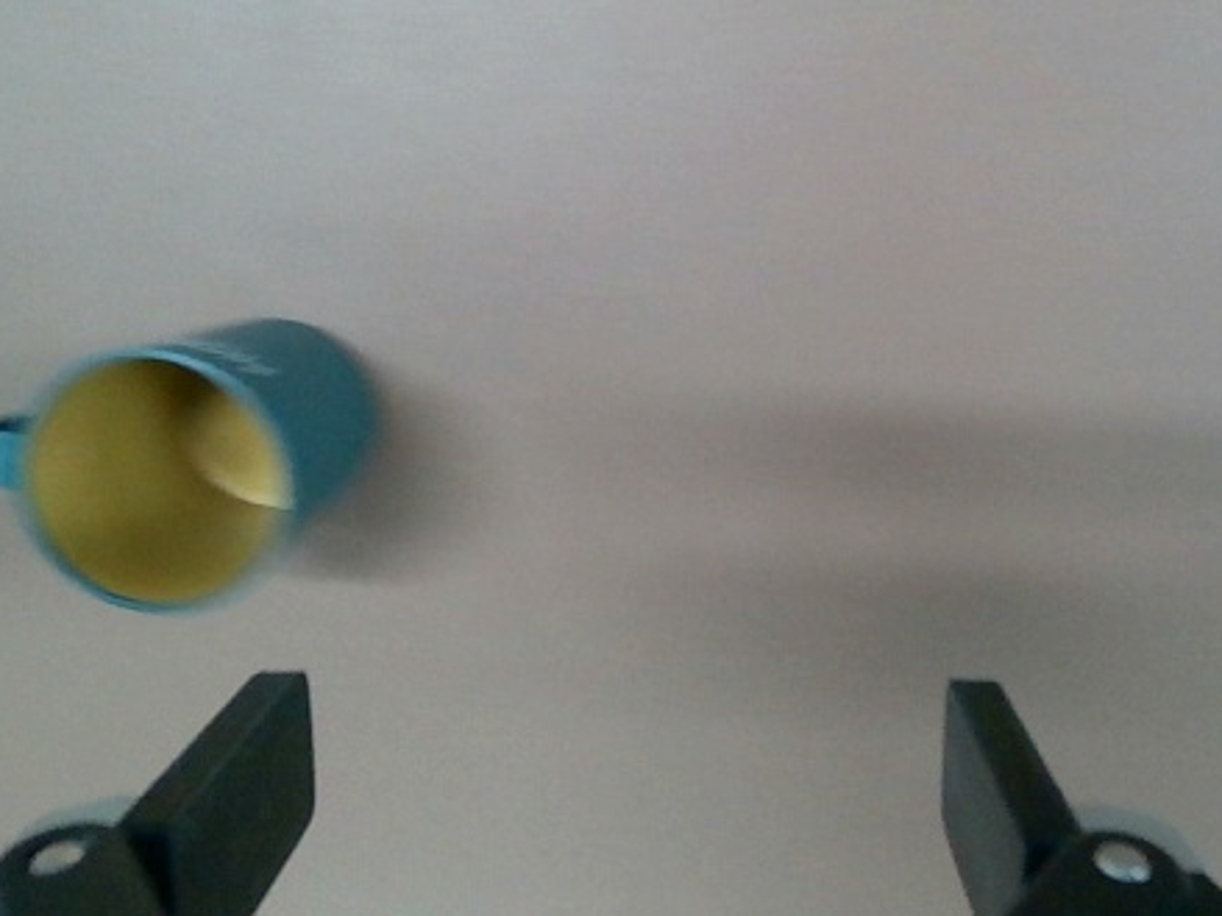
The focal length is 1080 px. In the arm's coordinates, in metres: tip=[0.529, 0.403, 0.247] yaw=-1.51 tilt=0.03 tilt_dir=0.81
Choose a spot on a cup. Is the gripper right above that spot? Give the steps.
Cup: at (168, 466)
Where the gripper would land: (691, 405)
Error right in the image ≈ -0.187 m
Error up in the image ≈ -0.015 m
Image right, in the arm's axes = (cos(yaw), sin(yaw)) = (cos(-1.51), sin(-1.51)) = (0.061, -0.998)
Image up, in the arm's axes = (-sin(yaw), cos(yaw)) = (0.998, 0.061)
Move = error right × image right + error up × image up = -0.187 × (0.061, -0.998) + (-0.015) × (0.998, 0.061) = (-0.026, 0.186) m
New position = tip + move = (0.529, 0.403) + (-0.026, 0.186) = (0.503, 0.589) m
Length of the move = √((-0.026)² + 0.186²) = 0.188 m
Lined up (within 0.02 m)? 0.188 ≥ 0.02, so no
